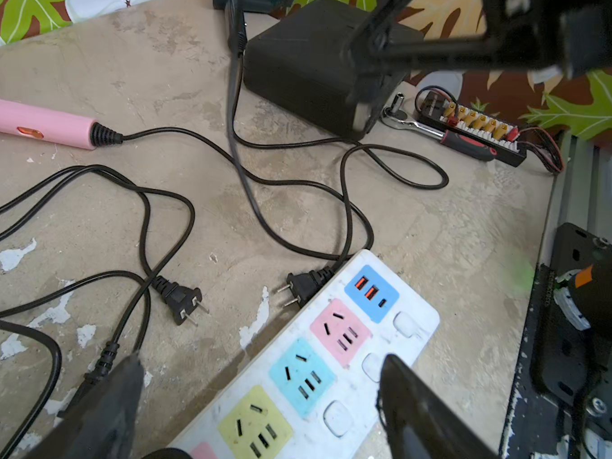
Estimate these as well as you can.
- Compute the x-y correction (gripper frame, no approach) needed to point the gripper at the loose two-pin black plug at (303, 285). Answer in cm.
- 3 cm to the right; 9 cm down
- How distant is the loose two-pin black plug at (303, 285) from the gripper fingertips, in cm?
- 17 cm
